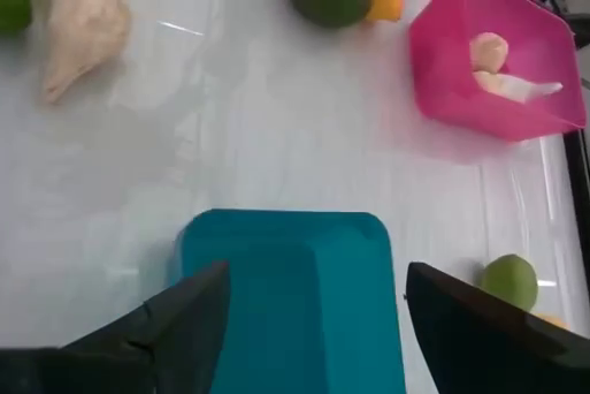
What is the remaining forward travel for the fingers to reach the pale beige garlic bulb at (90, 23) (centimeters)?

11.7cm.

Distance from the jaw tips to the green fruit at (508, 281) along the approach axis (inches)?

7.5in.

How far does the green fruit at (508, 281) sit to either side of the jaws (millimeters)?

186mm to the right.

